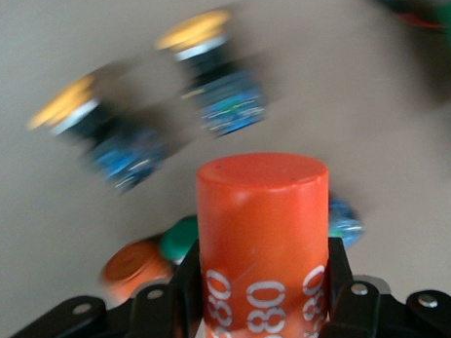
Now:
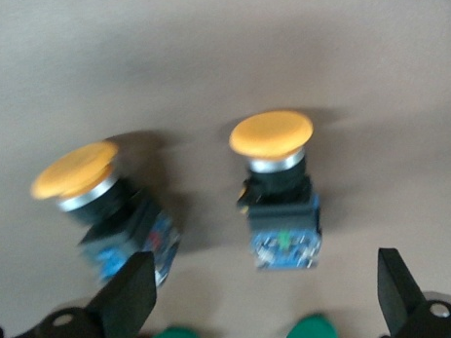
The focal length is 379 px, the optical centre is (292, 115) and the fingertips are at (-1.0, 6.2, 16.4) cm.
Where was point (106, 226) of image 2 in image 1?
[98, 134]
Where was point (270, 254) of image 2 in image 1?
[224, 121]
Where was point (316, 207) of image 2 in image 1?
[248, 75]
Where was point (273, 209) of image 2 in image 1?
[213, 84]
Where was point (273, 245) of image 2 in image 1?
[224, 113]
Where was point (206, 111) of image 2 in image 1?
[146, 33]
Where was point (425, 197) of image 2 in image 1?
[326, 49]
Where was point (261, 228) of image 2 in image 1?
[211, 103]
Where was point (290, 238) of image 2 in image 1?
[234, 102]
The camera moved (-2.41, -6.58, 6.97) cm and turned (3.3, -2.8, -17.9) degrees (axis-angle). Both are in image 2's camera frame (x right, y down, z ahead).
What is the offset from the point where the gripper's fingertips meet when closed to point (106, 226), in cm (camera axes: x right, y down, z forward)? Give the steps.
In image 1: (98, 134)
Lens distortion: small
Without the rotation = (98, 134) rotated by (-3.3, 2.8, 17.9) degrees = (121, 98)
Shift in y = 98 - 226 = -128 px
Pixels from centre = 98 - 115 = -17 px
Depth = (focal length * move down - pixels from centre * move ahead) / shift = (379 * (-6.58) - (-17) * 6.97) / (-128) = (-2493.82 - (-118.49)) / (-128) = -2375.33 / (-128) = 18.6 cm
Right of the camera = (x - centre x) * depth / focal length = (106 - 292) * 18.6 / 379 = -9.1 cm
Down from the camera = (y - centre y) * depth / focal length = (226 - 115) * 18.6 / 379 = 5.4 cm
From the fingertips = (right, down, depth) - fingertips = (-9.1, 5.4, 18.6) - (-1.0, 6.2, 16.4) = (-8.1, -0.8, 2.2) cm
Between the fingers? no
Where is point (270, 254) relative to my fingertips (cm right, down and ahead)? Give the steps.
In image 1: (224, 121)
Lens distortion: small
Without the rotation = (224, 121) rotated by (-3.3, 2.8, 17.9) degrees = (241, 124)
Shift in y = 124 - 254 = -130 px
Pixels from centre = 124 - 115 = 9 px
Depth = (focal length * move down - pixels from centre * move ahead) / shift = (379 * (-6.58) - 9 * 6.97) / (-130) = (-2493.82 - 62.73) / (-130) = -2556.55 / (-130) = 19.7 cm
Right of the camera = (x - centre x) * depth / focal length = (270 - 292) * 19.7 / 379 = -1.1 cm
Down from the camera = (y - centre y) * depth / focal length = (254 - 115) * 19.7 / 379 = 7.2 cm
From the fingertips = (right, down, depth) - fingertips = (-1.1, 7.2, 19.7) - (-1.0, 6.2, 16.4) = (-0.1, 1.0, 3.3) cm
Between the fingers? no
